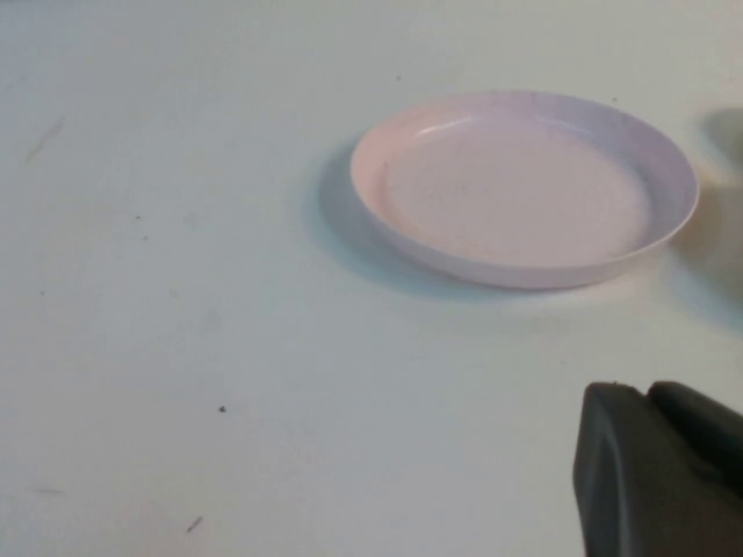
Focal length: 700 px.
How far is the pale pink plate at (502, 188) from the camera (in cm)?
36.2
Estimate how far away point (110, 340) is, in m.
0.315
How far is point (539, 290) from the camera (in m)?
0.332
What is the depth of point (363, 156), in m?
0.409
